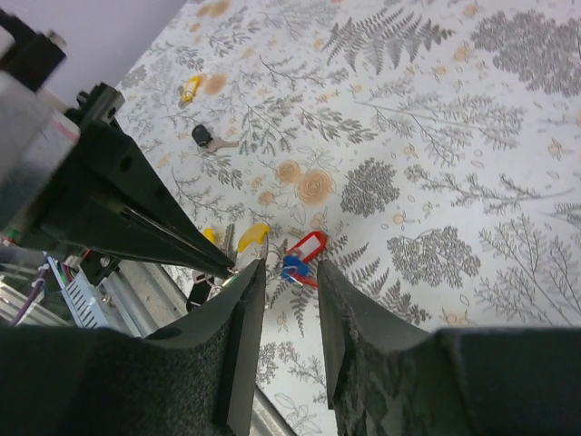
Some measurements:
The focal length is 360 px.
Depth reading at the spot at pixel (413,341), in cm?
From the lens, the spot at pixel (413,341) is about 6.6 cm away.
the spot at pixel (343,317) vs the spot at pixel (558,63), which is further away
Of the spot at pixel (343,317) and the spot at pixel (558,63), the more remote from the camera is the spot at pixel (558,63).
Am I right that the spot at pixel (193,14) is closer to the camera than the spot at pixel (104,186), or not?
no
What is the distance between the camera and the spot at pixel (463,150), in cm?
From the lens, the spot at pixel (463,150) is about 32.1 cm away.
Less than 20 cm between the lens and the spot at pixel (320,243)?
no
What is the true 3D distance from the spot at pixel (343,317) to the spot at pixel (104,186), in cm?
The spot at pixel (104,186) lies at a distance from the spot at pixel (343,317) of about 13.0 cm.
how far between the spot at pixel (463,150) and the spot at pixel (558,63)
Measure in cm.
A string stretched from the spot at pixel (463,150) to the spot at pixel (558,63) would measure 11.2 cm.
